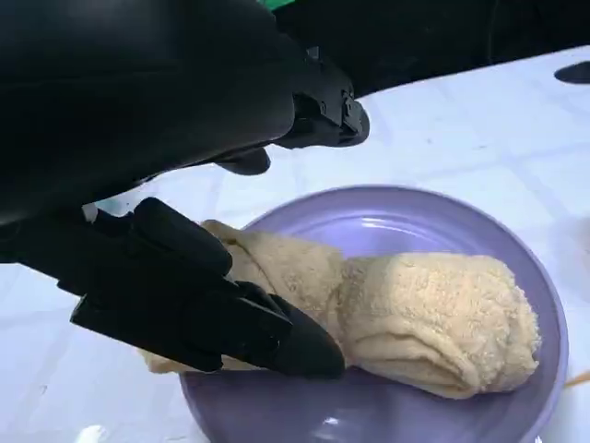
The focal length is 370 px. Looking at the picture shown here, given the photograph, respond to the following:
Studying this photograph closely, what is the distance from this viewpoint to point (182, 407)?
194 millimetres

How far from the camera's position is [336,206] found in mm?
268

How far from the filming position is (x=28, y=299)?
0.299m

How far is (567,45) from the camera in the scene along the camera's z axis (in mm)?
651

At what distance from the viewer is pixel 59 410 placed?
0.210 metres

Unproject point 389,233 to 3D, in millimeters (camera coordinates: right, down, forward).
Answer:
(61, 8, 248)

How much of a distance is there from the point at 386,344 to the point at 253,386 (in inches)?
3.13

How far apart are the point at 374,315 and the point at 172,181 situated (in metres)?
0.326

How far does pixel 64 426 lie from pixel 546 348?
25.0 centimetres

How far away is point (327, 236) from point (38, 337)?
223 millimetres

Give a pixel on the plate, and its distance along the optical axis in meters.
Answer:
(396, 217), 0.252 meters

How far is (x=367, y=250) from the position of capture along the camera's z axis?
244 millimetres

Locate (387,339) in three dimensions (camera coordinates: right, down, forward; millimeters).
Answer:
(34, 45, 140)

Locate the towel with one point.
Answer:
[433, 318]

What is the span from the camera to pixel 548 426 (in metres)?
0.151

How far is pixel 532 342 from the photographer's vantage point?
13.7 centimetres

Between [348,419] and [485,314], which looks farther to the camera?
[348,419]

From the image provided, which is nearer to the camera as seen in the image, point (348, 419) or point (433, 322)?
point (433, 322)
